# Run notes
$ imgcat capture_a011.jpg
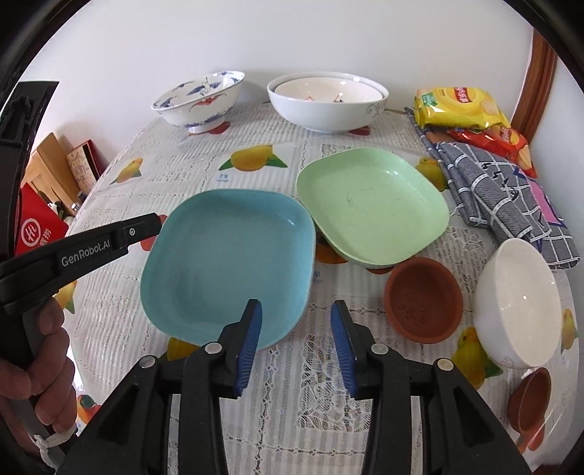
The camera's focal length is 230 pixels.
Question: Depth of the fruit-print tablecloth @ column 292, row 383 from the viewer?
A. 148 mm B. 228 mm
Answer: A. 148 mm

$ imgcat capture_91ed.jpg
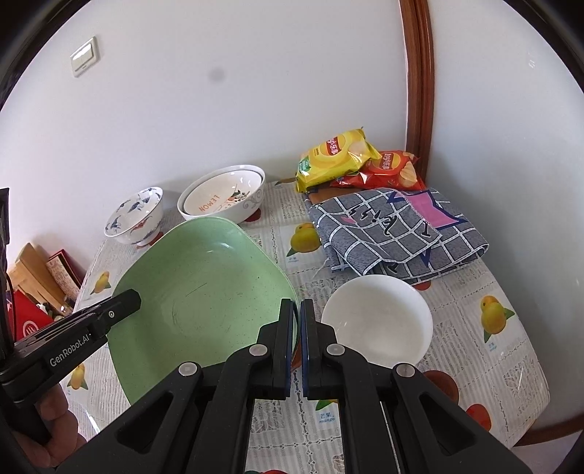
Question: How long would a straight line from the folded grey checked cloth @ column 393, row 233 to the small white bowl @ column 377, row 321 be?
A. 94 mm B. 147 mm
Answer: B. 147 mm

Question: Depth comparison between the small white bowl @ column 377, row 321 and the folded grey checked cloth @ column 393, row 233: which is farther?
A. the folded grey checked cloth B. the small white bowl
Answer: A. the folded grey checked cloth

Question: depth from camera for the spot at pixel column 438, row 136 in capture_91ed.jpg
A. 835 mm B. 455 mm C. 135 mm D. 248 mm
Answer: B. 455 mm

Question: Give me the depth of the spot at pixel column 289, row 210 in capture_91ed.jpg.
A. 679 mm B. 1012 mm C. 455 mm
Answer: C. 455 mm

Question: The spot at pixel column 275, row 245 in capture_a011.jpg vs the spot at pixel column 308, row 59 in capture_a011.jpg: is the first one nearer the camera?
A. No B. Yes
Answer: B. Yes

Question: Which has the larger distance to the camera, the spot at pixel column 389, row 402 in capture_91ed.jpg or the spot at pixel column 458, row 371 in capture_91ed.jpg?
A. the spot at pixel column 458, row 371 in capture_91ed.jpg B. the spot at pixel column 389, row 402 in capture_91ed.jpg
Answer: A. the spot at pixel column 458, row 371 in capture_91ed.jpg

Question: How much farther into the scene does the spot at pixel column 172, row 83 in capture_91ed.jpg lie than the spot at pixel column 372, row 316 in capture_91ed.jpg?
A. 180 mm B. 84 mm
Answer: B. 84 mm

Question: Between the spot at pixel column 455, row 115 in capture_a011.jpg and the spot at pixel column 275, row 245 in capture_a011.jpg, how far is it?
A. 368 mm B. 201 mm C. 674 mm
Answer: A. 368 mm

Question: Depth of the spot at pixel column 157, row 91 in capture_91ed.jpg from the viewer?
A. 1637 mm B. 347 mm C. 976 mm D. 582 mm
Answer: B. 347 mm

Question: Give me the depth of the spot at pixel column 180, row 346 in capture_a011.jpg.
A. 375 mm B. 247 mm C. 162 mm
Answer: C. 162 mm

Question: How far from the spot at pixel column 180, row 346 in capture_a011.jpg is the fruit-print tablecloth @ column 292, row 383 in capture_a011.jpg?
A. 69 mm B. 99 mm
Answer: B. 99 mm

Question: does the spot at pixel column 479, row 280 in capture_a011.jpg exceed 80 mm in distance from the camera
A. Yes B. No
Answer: A. Yes

